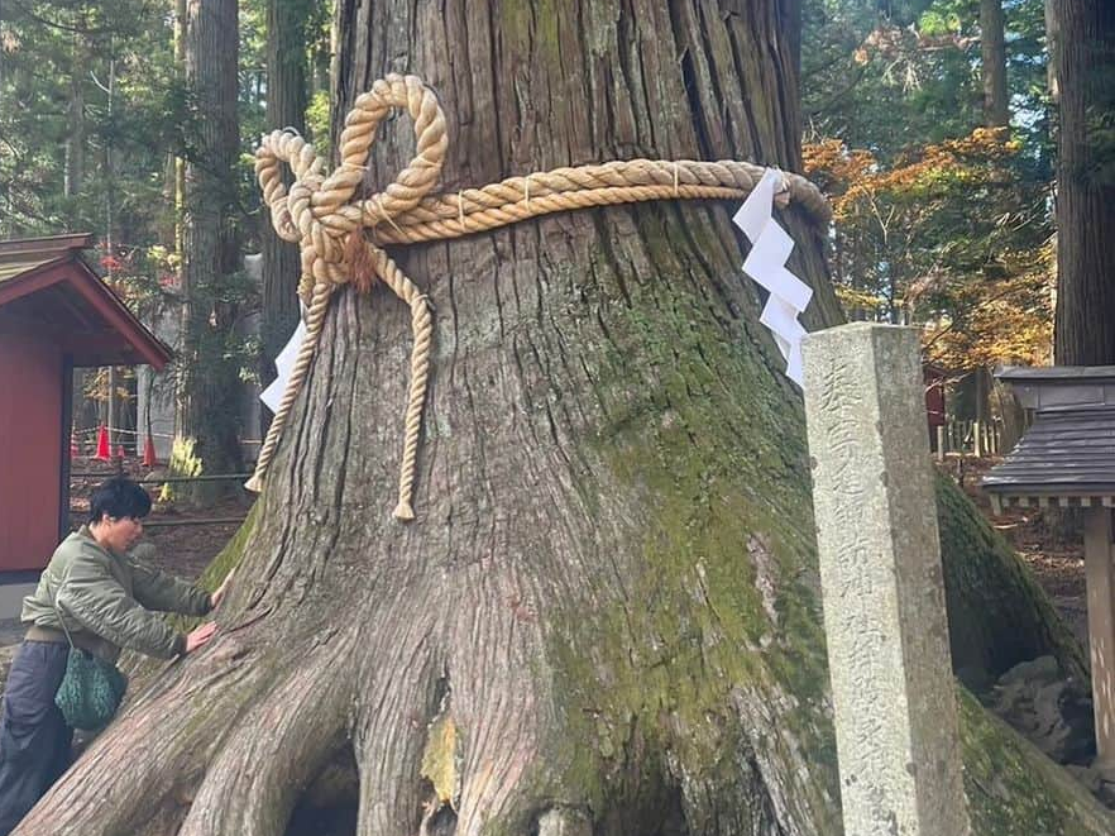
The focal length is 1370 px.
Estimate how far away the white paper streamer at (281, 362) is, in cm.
462.5
